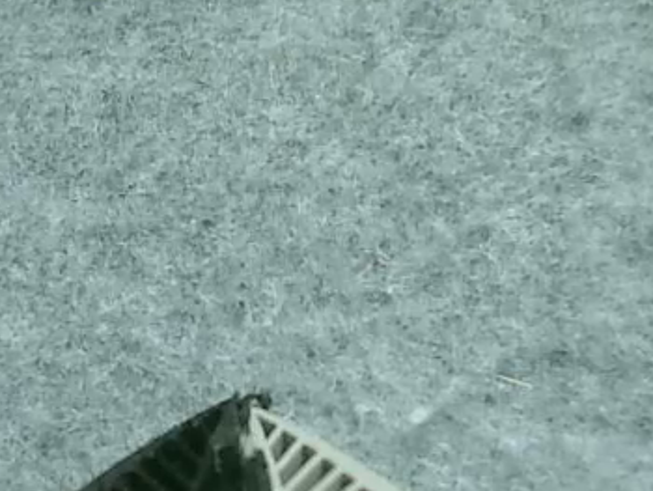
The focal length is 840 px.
- Which is closer to where the photo was taken from, the spot at pixel (534,478) or the spot at pixel (385,71)? Answer in JSON.
- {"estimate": "spot at pixel (534,478)"}
- Which is closer to where the photo was taken from, the spot at pixel (97,182) or the spot at pixel (482,420)? Answer in JSON.
- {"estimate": "spot at pixel (482,420)"}
- What depth does the camera see the spot at pixel (12,295) at, in cm? Answer in JSON.
- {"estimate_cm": 18.5}
- How far back from the lens is the spot at pixel (642,200), in cm? Answer in JSON.
- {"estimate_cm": 16.8}
- What's the z-distance of the spot at pixel (273,226) from the camera, in cm? Answer in JSON.
- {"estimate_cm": 17.9}
